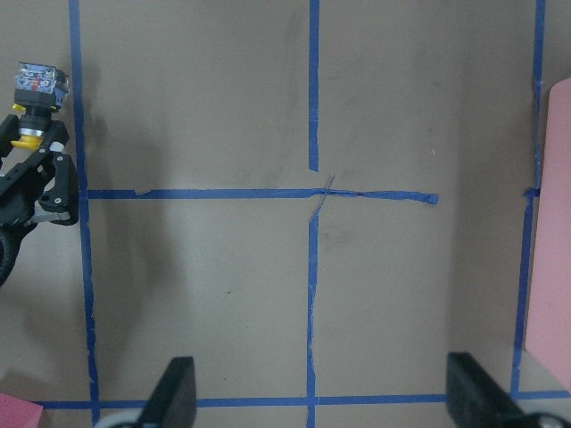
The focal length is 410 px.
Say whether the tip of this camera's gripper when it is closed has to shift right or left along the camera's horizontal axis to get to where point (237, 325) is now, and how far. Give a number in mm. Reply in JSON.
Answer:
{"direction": "left", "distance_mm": 66}

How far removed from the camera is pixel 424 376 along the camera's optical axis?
18.61 inches

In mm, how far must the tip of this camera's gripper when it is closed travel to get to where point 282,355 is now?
320

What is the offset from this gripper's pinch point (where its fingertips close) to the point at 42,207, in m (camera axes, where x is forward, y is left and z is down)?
(0.190, 0.219, -0.065)

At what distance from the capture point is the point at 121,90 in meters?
0.423

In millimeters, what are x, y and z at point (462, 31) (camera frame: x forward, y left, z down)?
(425, -181, -190)

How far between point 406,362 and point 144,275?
0.308 metres

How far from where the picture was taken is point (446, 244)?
0.454 meters

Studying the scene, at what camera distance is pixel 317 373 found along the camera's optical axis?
46.8cm

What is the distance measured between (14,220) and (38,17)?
220mm

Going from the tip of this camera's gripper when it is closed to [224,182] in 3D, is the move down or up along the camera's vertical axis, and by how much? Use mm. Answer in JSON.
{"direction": "up", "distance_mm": 93}

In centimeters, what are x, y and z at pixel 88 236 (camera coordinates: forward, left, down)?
(44.1, 21.1, 2.3)

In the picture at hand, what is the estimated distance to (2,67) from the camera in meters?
0.416

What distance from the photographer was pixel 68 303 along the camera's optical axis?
44.9cm

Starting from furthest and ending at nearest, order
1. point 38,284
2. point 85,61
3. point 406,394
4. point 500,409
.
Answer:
point 406,394
point 38,284
point 85,61
point 500,409

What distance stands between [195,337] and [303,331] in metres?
0.120

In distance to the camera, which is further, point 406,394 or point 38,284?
point 406,394

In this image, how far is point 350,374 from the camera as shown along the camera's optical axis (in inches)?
18.49

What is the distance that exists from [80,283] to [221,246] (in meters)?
0.158

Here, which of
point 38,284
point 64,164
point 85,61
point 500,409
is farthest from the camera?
point 38,284

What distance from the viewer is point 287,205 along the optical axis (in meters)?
0.443

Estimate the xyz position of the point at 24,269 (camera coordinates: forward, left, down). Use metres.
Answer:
(0.443, 0.281, 0.058)

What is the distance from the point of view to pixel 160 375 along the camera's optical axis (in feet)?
1.519

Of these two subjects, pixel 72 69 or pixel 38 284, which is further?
pixel 38 284

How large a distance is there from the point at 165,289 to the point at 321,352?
187 mm

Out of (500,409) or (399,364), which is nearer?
(500,409)

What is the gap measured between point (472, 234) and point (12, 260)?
0.435m
